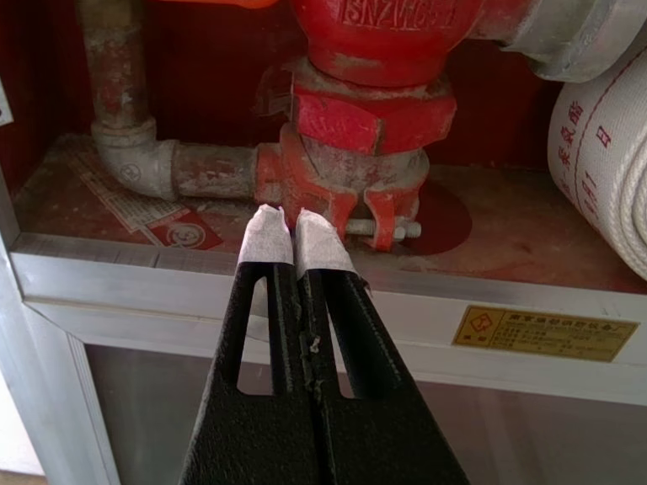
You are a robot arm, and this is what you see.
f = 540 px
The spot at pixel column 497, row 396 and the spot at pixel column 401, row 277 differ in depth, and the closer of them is the spot at pixel column 401, row 277.
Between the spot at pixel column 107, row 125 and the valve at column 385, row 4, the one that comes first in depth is the valve at column 385, row 4.
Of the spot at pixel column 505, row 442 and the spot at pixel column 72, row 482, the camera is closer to the spot at pixel column 505, row 442.
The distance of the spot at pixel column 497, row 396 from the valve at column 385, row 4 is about 25.3cm.
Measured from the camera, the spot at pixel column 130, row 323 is 32.6cm away.
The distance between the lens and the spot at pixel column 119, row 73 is 30.5cm.
